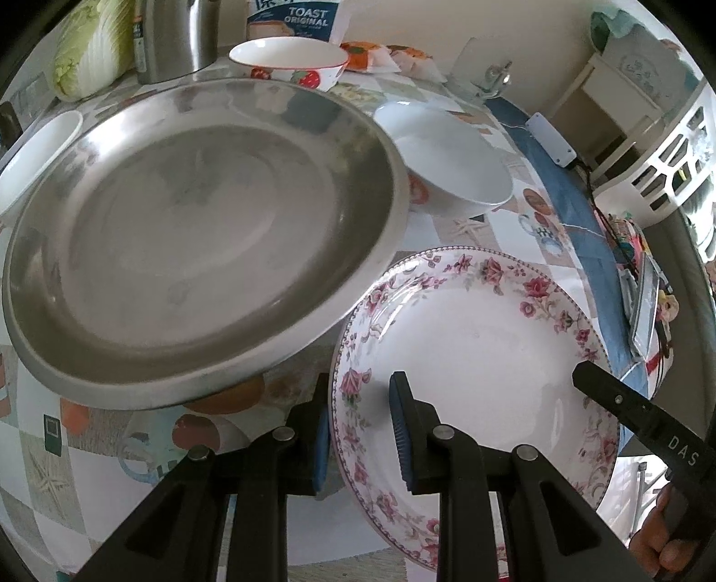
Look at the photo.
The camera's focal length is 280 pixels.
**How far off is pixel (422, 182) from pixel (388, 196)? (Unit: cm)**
4.0 cm

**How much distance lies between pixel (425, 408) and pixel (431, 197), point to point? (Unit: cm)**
11.9 cm

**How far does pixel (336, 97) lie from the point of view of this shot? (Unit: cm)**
16.3 cm

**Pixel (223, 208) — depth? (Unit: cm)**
13.6 cm

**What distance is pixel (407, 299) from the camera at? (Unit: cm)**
14.8 cm

